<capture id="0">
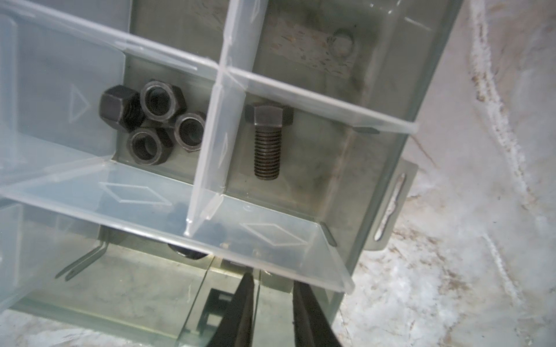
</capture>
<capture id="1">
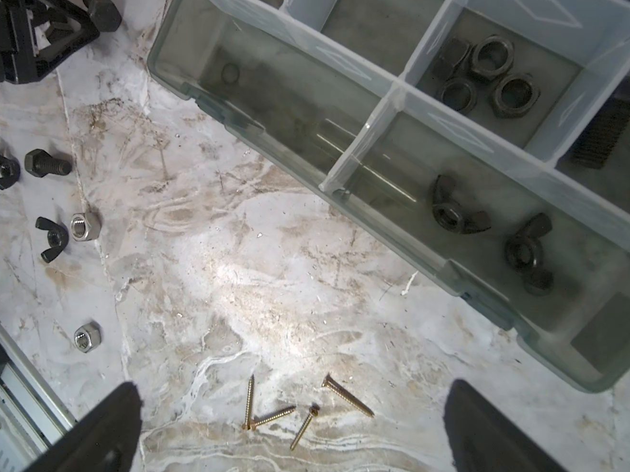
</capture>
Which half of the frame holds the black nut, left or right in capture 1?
right
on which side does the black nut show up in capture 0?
left
